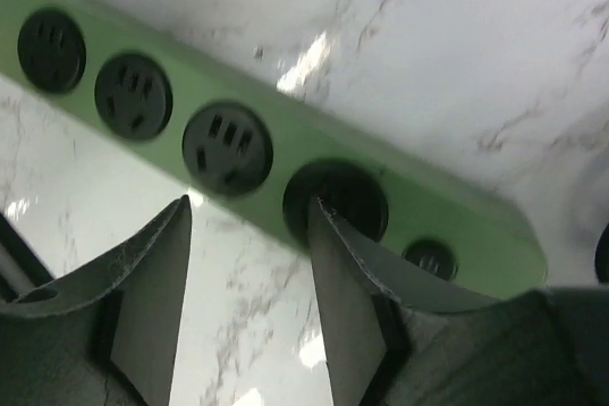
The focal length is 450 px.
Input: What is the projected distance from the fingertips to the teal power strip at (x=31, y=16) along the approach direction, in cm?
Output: 8.7 centimetres
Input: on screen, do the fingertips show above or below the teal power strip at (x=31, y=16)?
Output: Below
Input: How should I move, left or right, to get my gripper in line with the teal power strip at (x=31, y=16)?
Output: Left
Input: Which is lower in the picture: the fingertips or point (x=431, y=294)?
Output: Point (x=431, y=294)
